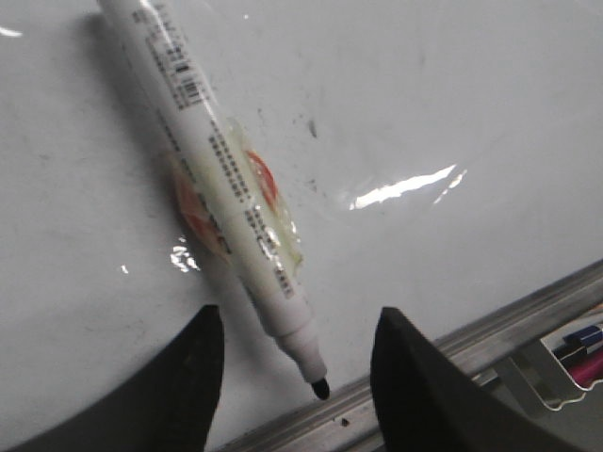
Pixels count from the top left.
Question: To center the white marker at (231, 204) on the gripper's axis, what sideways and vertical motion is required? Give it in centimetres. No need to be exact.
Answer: 2 to the left, 3 up

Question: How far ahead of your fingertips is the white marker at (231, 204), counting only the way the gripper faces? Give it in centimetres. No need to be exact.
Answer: 2

